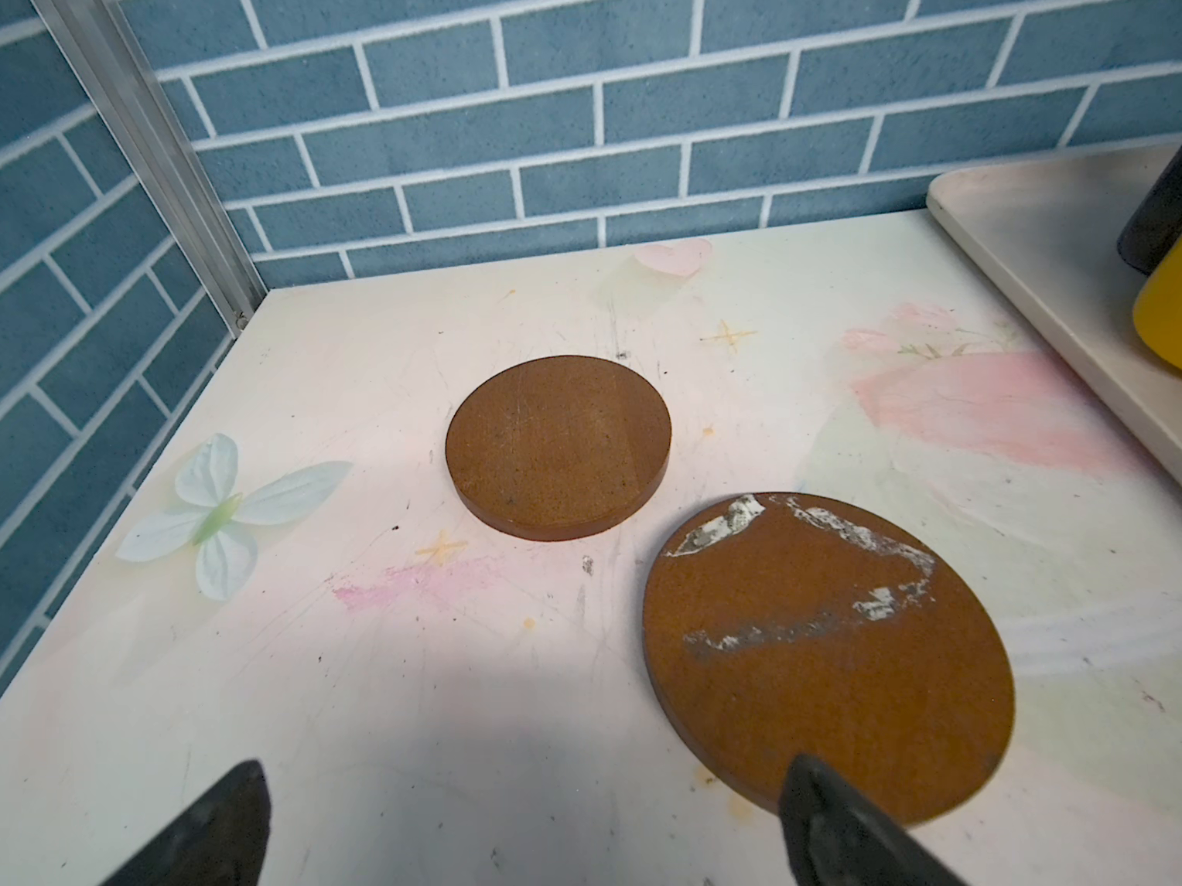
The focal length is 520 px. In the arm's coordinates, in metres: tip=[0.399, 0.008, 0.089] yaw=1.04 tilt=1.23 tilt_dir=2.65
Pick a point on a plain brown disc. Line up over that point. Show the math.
Plain brown disc: at (558, 446)
Going straight down, the gripper lands at: (552, 869)
Gap right in the image ≈ 0.011 m
Gap up in the image ≈ 0.156 m
Image right, in the arm's axes = (cos(yaw), sin(yaw)) = (cos(1.04), sin(1.04)) = (0.506, 0.862)
Image up, in the arm's axes = (-sin(yaw), cos(yaw)) = (-0.862, 0.506)
Move = gap right * image right + gap up * image up = 0.011 * (0.506, 0.862) + 0.156 * (-0.862, 0.506) = (-0.129, 0.088) m
New position = tip + move = (0.399, 0.008) + (-0.129, 0.088) = (0.270, 0.096) m
Length of the move = sqrt((-0.129)^2 + 0.088^2) = 0.156 m
Lined up to begin with (within 0.02 m)? 0.156 >= 0.02, so no
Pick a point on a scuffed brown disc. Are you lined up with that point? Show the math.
Scuffed brown disc: at (828, 655)
Going straight down, the gripper lands at: (552, 869)
Gap right in the image ≈ 0.094 m
Gap up in the image ≈ 0.049 m
Image right, in the arm's axes = (cos(yaw), sin(yaw)) = (cos(1.04), sin(1.04)) = (0.506, 0.862)
Image up, in the arm's axes = (-sin(yaw), cos(yaw)) = (-0.862, 0.506)
Move = gap right * image right + gap up * image up = 0.094 * (0.506, 0.862) + 0.049 * (-0.862, 0.506) = (0.005, 0.106) m
New position = tip + move = (0.399, 0.008) + (0.005, 0.106) = (0.404, 0.114) m
Length of the move = sqrt(0.005^2 + 0.106^2) = 0.106 m
Lined up (within 0.02 m)? 0.106 >= 0.02, so no
